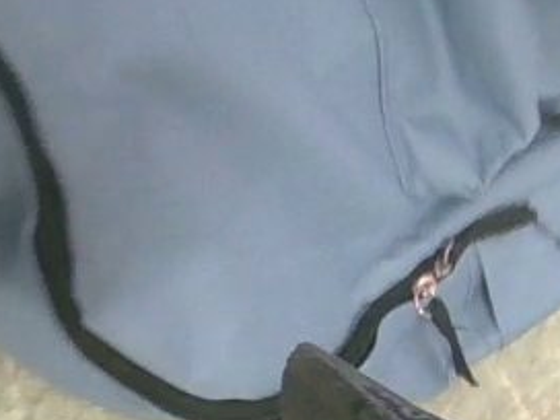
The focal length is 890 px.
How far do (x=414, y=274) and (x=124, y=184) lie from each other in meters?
0.166

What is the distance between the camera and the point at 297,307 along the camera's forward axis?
0.310 m

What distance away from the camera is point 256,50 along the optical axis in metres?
0.273

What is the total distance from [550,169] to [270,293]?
169 mm

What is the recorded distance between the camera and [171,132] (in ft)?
0.801

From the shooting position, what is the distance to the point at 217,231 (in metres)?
0.268

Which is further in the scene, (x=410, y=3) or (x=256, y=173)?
(x=410, y=3)

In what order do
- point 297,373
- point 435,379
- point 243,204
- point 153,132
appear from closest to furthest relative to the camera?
1. point 297,373
2. point 153,132
3. point 243,204
4. point 435,379

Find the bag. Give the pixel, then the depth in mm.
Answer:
[268, 19], 281 mm

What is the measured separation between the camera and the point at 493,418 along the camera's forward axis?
16.84 inches

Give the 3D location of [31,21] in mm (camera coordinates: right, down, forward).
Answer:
(-62, -48, 218)

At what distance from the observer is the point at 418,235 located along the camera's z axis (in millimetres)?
365

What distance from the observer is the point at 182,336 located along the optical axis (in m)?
0.266

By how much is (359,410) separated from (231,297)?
0.167 meters

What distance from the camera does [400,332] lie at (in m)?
0.364

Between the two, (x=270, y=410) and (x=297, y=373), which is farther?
(x=270, y=410)

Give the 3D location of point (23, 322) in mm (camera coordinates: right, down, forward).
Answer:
(-75, 33, 253)

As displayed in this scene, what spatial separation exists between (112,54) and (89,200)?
0.128ft
